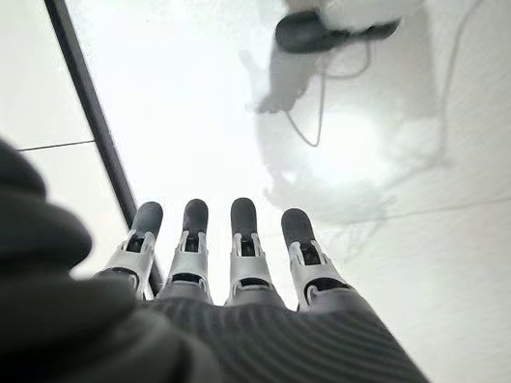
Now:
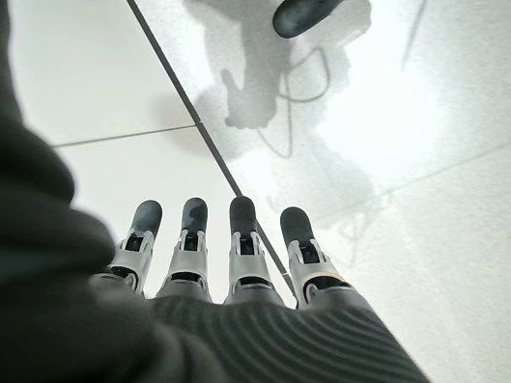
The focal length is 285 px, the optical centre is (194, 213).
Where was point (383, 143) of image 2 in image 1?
[261, 204]
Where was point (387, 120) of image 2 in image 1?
[267, 186]
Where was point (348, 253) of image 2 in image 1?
[221, 286]
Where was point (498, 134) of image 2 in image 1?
[347, 222]
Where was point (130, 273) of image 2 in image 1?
on the gripper
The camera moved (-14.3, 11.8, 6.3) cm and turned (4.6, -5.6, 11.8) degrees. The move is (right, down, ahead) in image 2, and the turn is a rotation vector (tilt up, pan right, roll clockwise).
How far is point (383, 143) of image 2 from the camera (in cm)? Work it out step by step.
Same point in image 1: (261, 204)
Lens distortion: small
Corrected for the turn = (261, 204) rotated by (-4.6, 5.6, -11.8) degrees = (290, 210)
Disparity in x = 290 − 383 = -93 px
Pixels from centre = 290 − 194 = 96 px
Depth = (focal length × move right − pixels from centre × move ahead) / disparity = (285 × (-14.3) − 96 × 6.3) / (-93) = (-4075.5 − 604.8) / (-93) = -4680.3 / (-93) = 50.3 cm
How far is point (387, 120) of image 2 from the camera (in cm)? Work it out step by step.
Same point in image 1: (267, 186)
Lens distortion: small
Corrected for the turn = (267, 186) rotated by (-4.6, 5.6, -11.8) degrees = (292, 191)
Disparity in x = 292 − 387 = -95 px
Pixels from centre = 292 − 194 = 98 px
Depth = (focal length × move right − pixels from centre × move ahead) / disparity = (285 × (-14.3) − 98 × 6.3) / (-95) = (-4075.5 − 617.4) / (-95) = -4692.9 / (-95) = 49.4 cm
